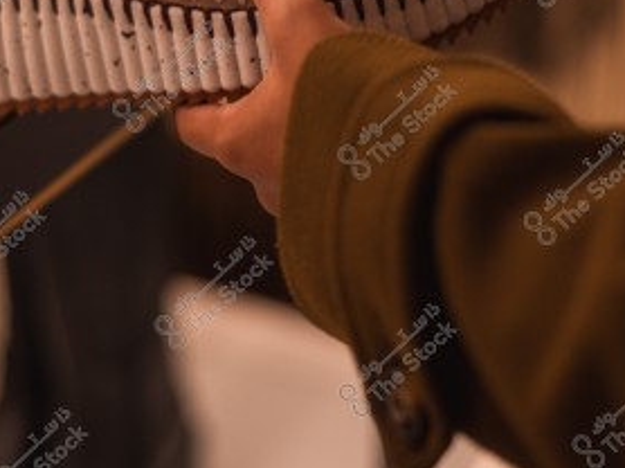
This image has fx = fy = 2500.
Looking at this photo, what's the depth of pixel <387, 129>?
~88.1 cm
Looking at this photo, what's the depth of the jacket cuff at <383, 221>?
~87.7 cm
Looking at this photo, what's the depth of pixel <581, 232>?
~86.1 cm
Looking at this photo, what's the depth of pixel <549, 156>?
~87.9 cm
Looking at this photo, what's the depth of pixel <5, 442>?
~146.0 cm
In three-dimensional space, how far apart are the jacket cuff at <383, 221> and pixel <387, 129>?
~3.2 cm
